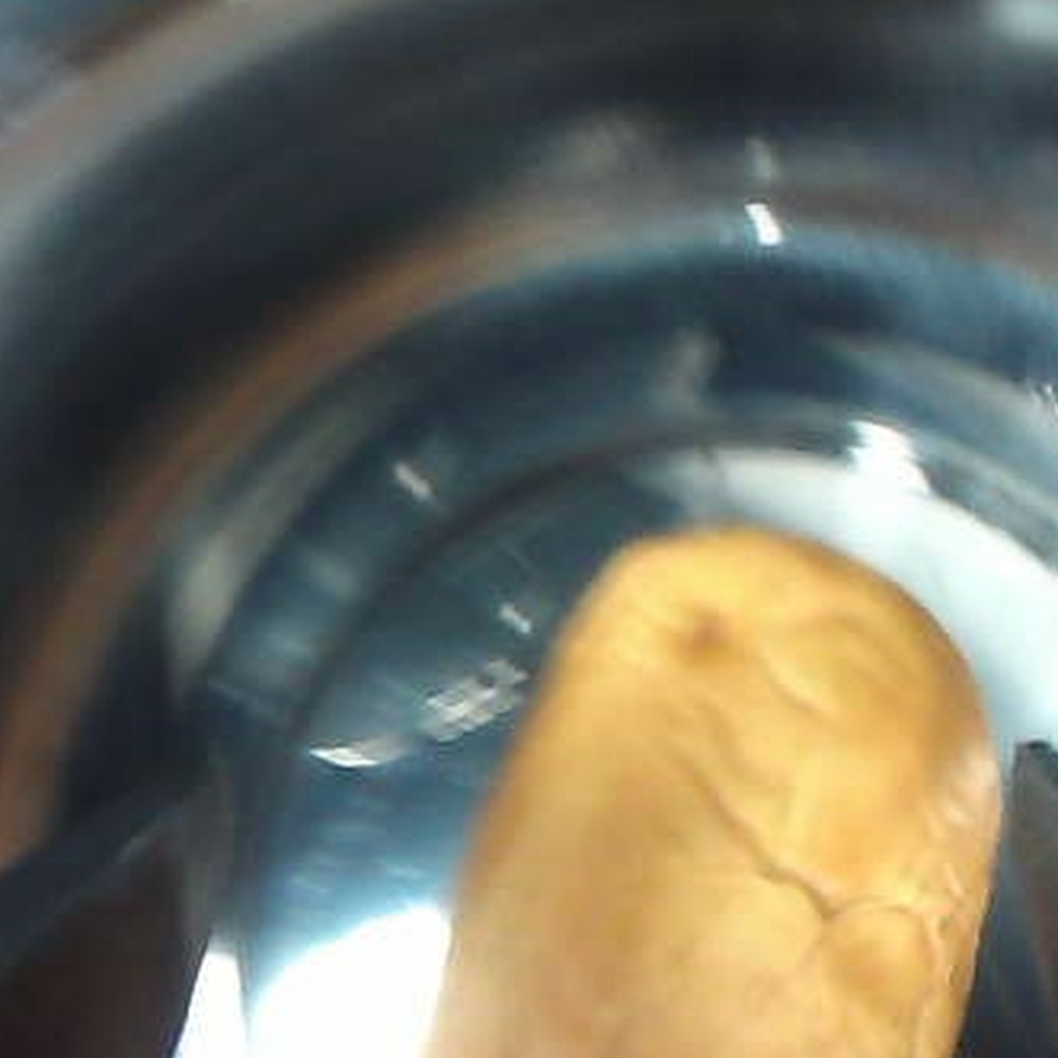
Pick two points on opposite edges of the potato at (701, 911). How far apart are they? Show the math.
Physical size: about 4.6 cm
Opposite edges: (474, 848), (966, 986)
Size in the image = sqrt((966 - 474)^2 + (986 - 848)^2) = 511 px
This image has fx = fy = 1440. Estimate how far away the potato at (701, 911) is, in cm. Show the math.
Distance from the camera = focal length * physical size / size in the image = 1440 * 4.6 / 511 = 13.0 cm
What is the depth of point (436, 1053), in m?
0.127
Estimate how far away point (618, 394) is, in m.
0.214
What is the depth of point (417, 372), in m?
0.202
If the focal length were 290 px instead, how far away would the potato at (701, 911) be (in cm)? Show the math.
Distance from the camera = focal length * physical size / size in the image = 290 * 4.6 / 511 = 2.6 cm
